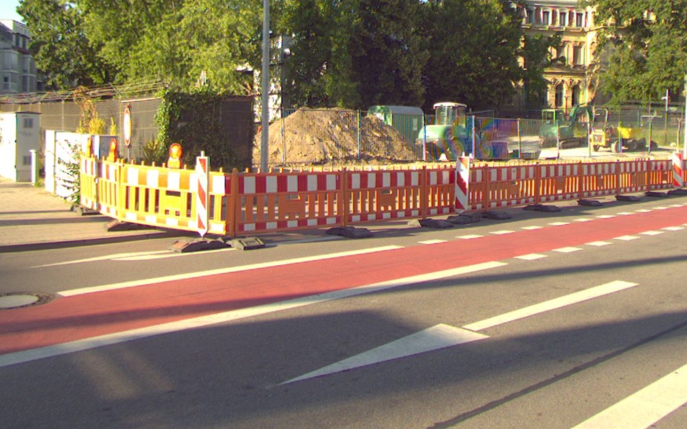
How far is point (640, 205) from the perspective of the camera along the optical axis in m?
16.2

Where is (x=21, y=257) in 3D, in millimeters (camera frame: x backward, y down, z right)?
(-8427, 545, -4264)

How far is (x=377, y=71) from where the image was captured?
168 feet

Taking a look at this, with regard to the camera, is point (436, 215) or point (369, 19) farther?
point (369, 19)

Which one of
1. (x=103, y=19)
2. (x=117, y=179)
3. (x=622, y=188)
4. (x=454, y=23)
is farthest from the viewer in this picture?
(x=454, y=23)

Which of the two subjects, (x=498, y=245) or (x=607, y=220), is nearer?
(x=498, y=245)

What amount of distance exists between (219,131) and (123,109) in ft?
9.48

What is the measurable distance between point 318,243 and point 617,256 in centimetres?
407

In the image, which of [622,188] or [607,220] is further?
[622,188]

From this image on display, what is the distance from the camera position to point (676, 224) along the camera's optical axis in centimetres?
1261

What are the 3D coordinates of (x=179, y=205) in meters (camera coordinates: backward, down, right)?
(-12.80, -0.16, -3.27)

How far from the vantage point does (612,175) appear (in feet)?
60.4

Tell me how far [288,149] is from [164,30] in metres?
20.3

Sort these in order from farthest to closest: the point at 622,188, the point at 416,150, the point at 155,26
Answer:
1. the point at 155,26
2. the point at 416,150
3. the point at 622,188

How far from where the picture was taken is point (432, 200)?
15.7m

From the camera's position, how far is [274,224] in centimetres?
1024

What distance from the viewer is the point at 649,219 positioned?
13389mm

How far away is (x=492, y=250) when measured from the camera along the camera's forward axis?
9.30 metres

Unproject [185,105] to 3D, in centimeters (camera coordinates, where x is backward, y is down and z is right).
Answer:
(-1522, -250, -381)

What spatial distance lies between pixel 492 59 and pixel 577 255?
147 feet

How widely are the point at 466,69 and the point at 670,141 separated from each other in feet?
49.9

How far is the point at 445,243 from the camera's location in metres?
9.94

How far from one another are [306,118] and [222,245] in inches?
637
